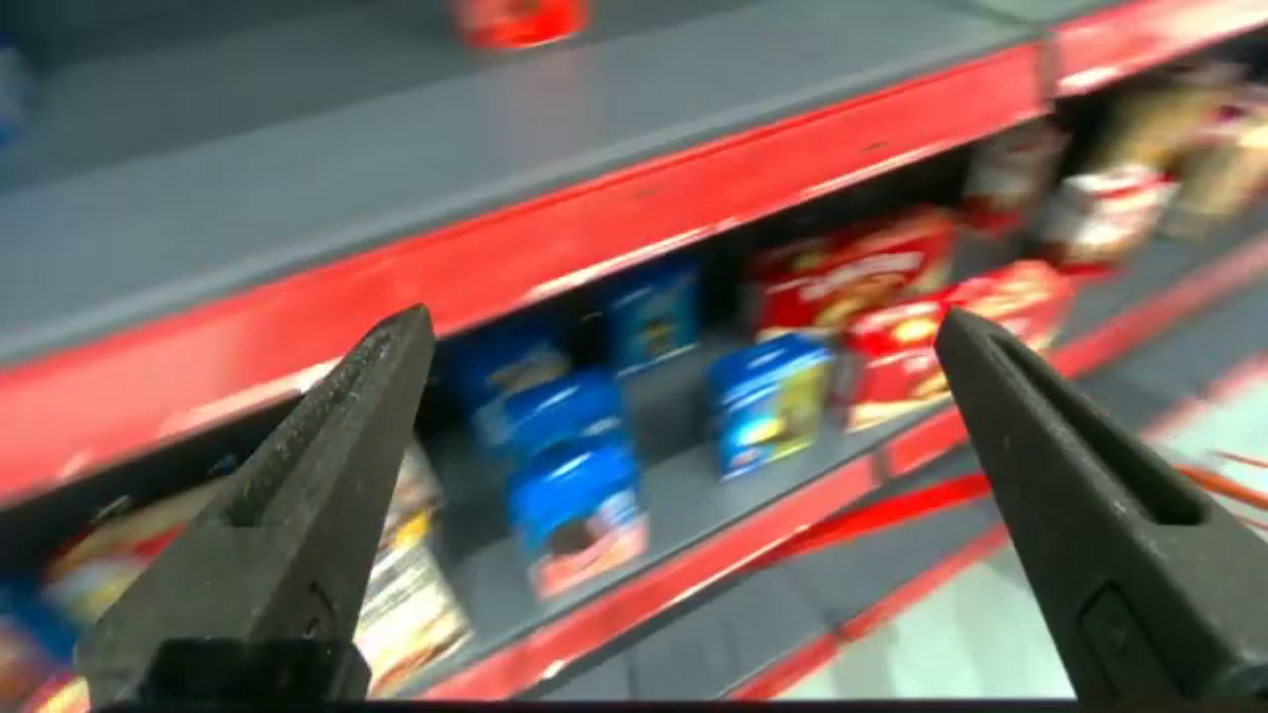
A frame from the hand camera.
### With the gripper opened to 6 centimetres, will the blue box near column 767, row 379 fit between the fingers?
no

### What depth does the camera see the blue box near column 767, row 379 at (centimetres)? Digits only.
56.8

